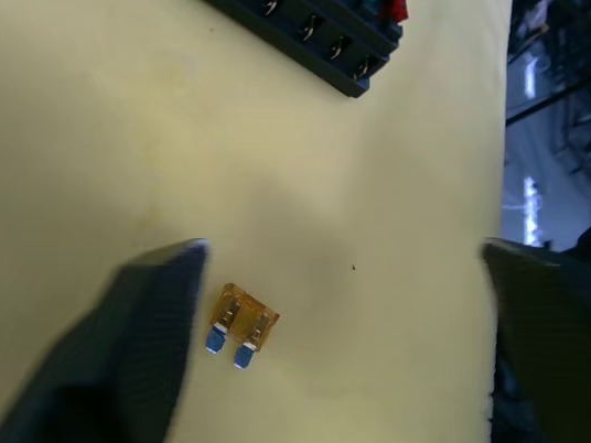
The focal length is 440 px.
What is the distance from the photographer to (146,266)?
0.078m

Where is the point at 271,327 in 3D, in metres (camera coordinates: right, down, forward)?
(-0.007, 0.030, 0.124)

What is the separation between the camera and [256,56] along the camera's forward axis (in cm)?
16.6

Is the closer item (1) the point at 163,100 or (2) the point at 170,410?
(2) the point at 170,410

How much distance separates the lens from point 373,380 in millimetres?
145

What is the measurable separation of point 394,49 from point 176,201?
0.108m

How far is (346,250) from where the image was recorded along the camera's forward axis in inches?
6.18

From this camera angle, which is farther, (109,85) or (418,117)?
(418,117)

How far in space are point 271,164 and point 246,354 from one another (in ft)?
0.213

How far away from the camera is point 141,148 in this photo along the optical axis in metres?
0.124

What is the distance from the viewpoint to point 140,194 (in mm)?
119

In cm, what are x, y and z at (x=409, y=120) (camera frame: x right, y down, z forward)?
(5.7, -5.0, 21.4)

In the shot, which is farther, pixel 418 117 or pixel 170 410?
pixel 418 117

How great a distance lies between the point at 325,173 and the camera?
166mm

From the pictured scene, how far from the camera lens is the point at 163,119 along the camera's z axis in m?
0.131

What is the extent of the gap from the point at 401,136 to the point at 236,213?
0.347 ft

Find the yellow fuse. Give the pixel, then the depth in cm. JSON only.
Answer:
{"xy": [244, 321], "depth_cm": 12.0}
